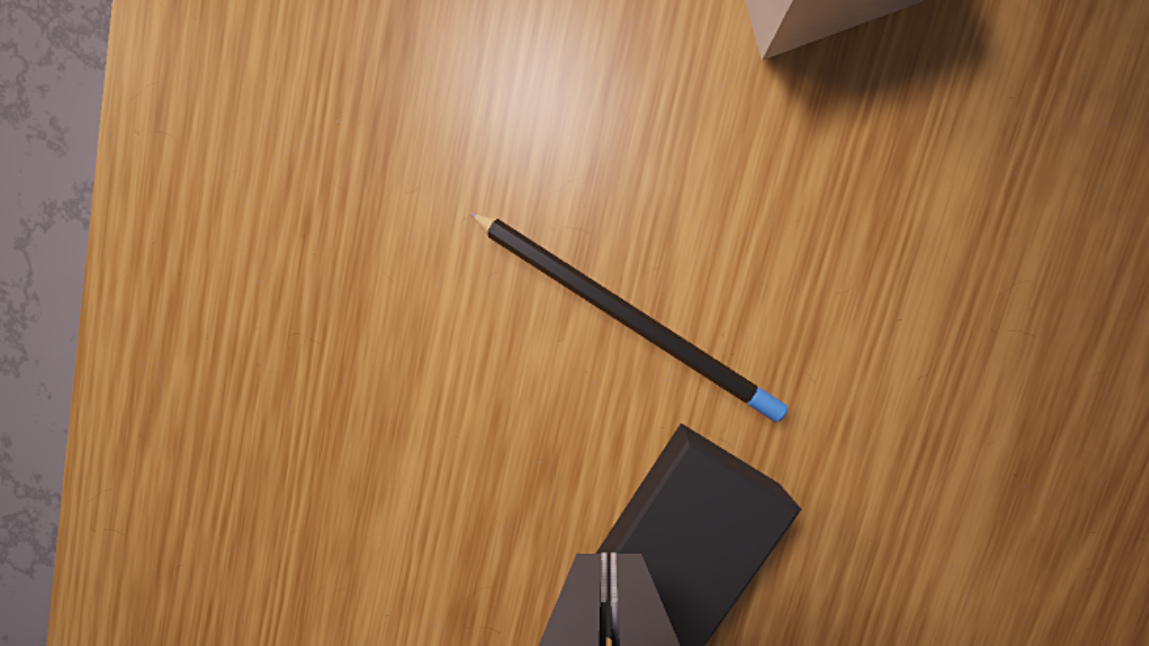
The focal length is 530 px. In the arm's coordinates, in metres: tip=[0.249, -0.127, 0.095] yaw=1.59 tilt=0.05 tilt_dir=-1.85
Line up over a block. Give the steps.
Block: at (700, 532)
Where the gripper would land: (617, 483)
Offset right in the image ~ 0.029 m
Offset up in the image ~ -0.008 m
Image right, in the arm's axes = (cos(yaw), sin(yaw)) = (cos(1.59), sin(1.59)) = (-0.019, 1.000)
Image up, in the arm's axes = (-sin(yaw), cos(yaw)) = (-1.000, -0.019)
Move = offset right * image right + offset up * image up = 0.029 * (-0.019, 1.000) + (-0.008) * (-1.000, -0.019) = (0.007, 0.029) m
Target = tip + move = (0.249, -0.127) + (0.007, 0.029) = (0.256, -0.098) m
Distance to move = sqrt(0.007**2 + 0.029**2) = 0.030 m
Lined up before moving (within 0.02 m)? 0.030 >= 0.02, so no
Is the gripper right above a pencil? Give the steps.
Pencil: at (633, 318)
Where the gripper would land: (617, 483)
Offset right in the image ~ 0.006 m
Offset up in the image ~ 0.066 m
Image right, in the arm's axes = (cos(yaw), sin(yaw)) = (cos(1.59), sin(1.59)) = (-0.019, 1.000)
Image up, in the arm's axes = (-sin(yaw), cos(yaw)) = (-1.000, -0.019)
Move = offset right * image right + offset up * image up = 0.006 * (-0.019, 1.000) + 0.066 * (-1.000, -0.019) = (-0.066, 0.005) m
Target = tip + move = (0.249, -0.127) + (-0.066, 0.005) = (0.183, -0.122) m
Distance to move = sqrt((-0.066)**2 + 0.005**2) = 0.066 m
Lined up (within 0.02 m)? 0.066 >= 0.02, so no
